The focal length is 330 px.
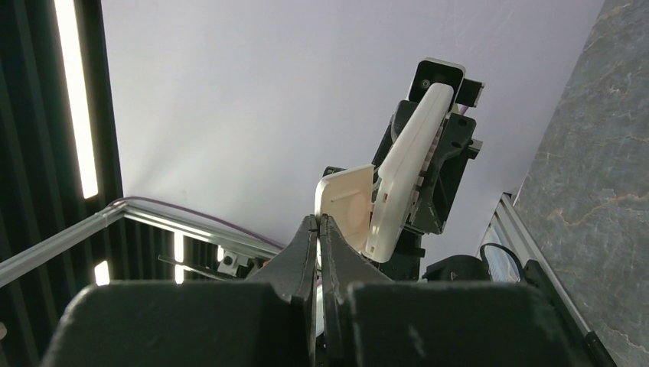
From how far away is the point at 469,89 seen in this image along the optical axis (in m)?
0.298

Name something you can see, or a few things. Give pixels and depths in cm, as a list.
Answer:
- remote (406, 164): 14.2 cm

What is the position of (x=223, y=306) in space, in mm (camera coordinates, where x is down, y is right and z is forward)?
(12, -10, 32)

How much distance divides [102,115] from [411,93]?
236.2cm

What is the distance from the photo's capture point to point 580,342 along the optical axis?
1.118 ft

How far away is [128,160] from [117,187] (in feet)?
5.933

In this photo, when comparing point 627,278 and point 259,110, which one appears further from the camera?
point 259,110

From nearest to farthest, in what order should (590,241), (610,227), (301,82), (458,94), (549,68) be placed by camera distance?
(458,94), (610,227), (590,241), (549,68), (301,82)

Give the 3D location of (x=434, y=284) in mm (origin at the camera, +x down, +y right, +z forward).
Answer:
(10, 11, 34)

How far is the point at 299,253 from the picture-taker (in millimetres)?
97

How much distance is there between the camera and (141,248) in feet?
9.059

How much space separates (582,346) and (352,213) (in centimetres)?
34.9

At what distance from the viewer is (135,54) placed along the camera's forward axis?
735 millimetres

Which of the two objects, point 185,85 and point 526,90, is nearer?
point 526,90

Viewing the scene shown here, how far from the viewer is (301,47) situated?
0.647 metres

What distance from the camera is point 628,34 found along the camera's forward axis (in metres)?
0.401

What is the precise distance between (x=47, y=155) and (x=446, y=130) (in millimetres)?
2236

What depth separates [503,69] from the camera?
1.896ft
